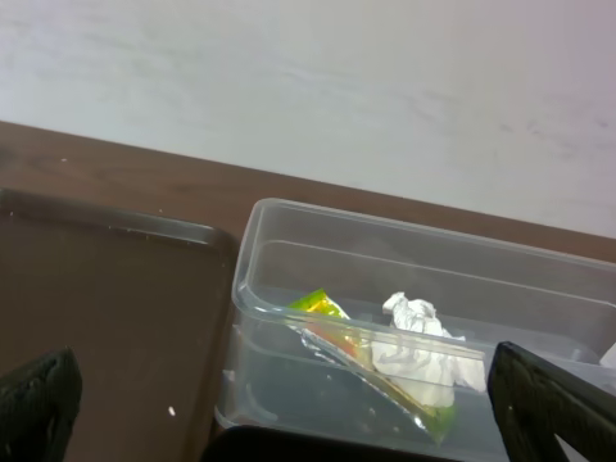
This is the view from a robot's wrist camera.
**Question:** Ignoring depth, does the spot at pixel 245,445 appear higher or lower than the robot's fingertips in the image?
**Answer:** lower

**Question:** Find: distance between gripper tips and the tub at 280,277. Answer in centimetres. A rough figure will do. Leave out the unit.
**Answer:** 26

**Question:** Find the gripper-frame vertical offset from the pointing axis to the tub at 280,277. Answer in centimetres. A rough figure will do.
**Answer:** down: 11

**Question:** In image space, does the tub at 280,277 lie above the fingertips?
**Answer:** yes

